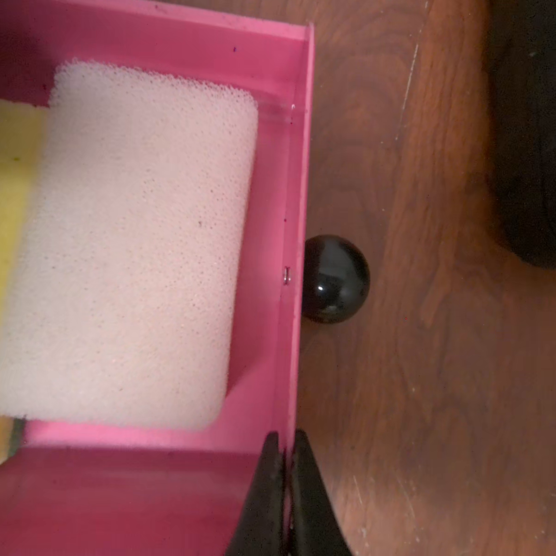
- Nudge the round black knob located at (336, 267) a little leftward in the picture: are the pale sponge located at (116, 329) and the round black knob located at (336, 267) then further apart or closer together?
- Closer together.
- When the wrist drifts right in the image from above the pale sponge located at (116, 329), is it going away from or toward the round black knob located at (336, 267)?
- Toward.
